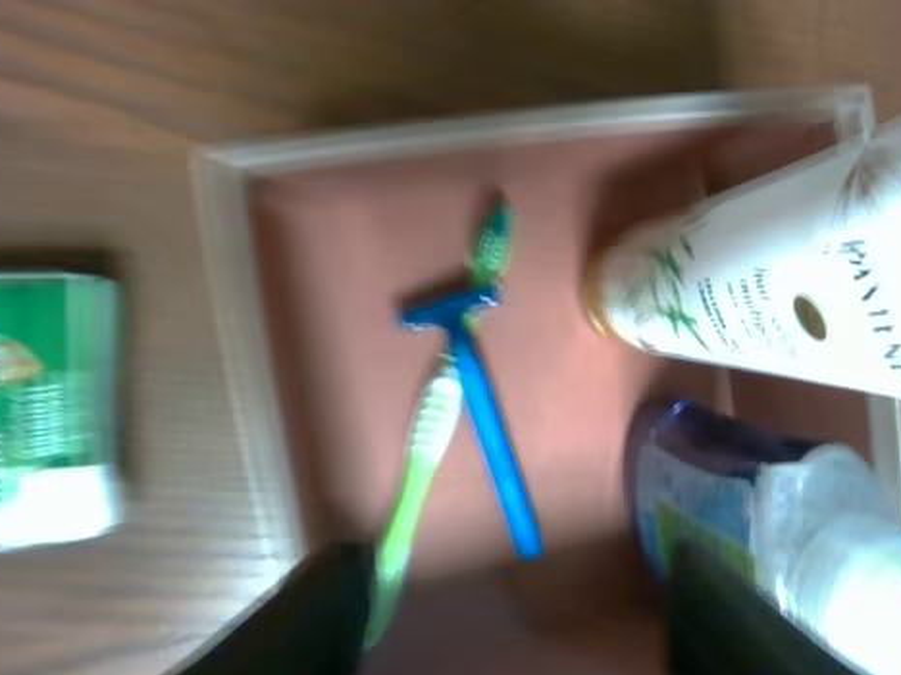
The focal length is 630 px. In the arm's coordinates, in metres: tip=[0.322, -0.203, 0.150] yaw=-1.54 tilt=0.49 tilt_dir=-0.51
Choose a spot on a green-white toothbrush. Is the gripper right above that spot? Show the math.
Green-white toothbrush: pixel (437, 414)
Going straight down, the gripper lands at: (389, 415)
Offset right in the image ≈ 0.020 m
Offset up in the image ≈ -0.001 m
Image right, in the arm's axes = (cos(yaw), sin(yaw)) = (cos(-1.54), sin(-1.54)) = (0.031, -1.000)
Image up, in the arm's axes = (-sin(yaw), cos(yaw)) = (1.000, 0.031)
Move = offset right × image right + offset up × image up = 0.020 × (0.031, -1.000) + (-0.001) × (1.000, 0.031) = (0.000, -0.020) m
Goal = tip + move = (0.322, -0.203) + (0.000, -0.020) = (0.322, -0.223) m
Length of the move = √(0.000² + (-0.020)²) = 0.02000 m
Lined up (within 0.02 m)? 0.02000 ≥ 0.02, so no
